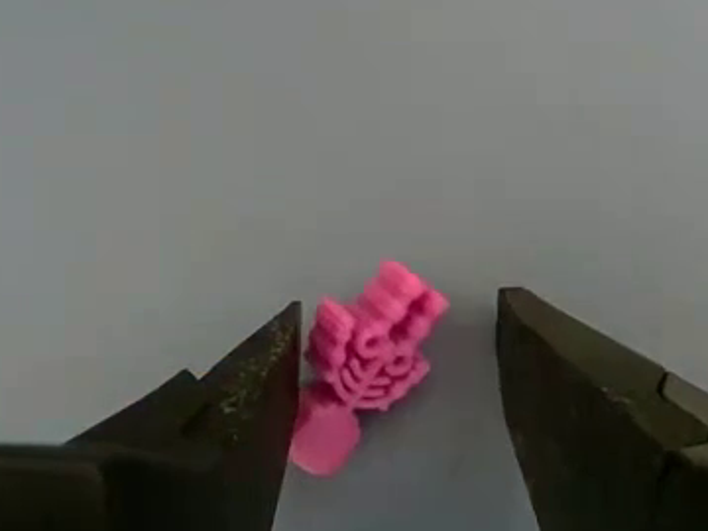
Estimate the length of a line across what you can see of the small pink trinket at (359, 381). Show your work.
Real span ~ 3.4 cm
Opposite edges: (332, 473), (396, 262)
Apparent span = sqrt((396 - 332)**2 + (473 - 262)**2) = 220 px
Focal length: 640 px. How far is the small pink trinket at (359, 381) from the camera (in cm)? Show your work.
Distance = focal length * real span / apparent span = 640 * 3.4 / 220 = 9.9 cm
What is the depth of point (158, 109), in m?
0.122
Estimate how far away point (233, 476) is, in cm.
6.3
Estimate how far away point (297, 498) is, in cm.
10.1
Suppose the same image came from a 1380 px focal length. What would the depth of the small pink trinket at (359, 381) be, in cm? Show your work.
Distance = focal length * real span / apparent span = 1380 * 3.4 / 220 = 21.3 cm
